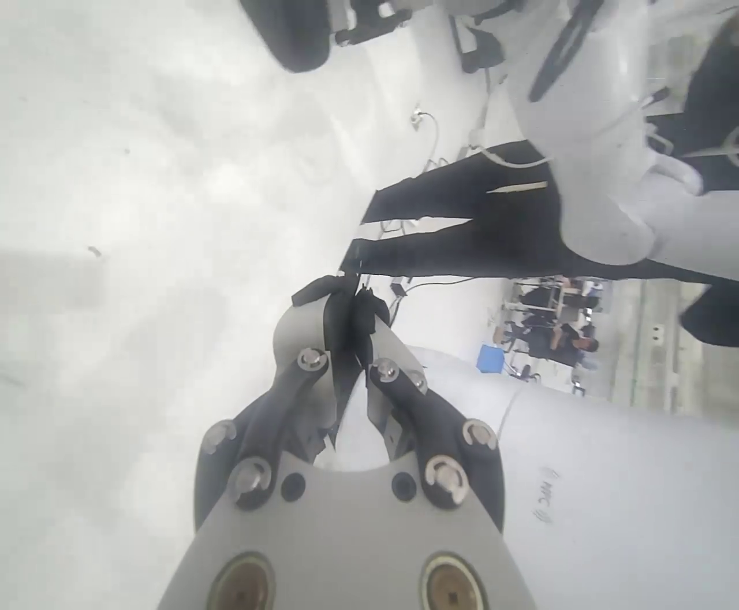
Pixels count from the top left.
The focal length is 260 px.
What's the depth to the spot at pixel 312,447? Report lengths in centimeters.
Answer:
8.4 centimeters
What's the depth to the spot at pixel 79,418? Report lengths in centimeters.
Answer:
18.9 centimeters
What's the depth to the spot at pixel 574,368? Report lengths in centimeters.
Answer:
378.7 centimeters
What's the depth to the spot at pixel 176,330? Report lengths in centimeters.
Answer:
22.8 centimeters
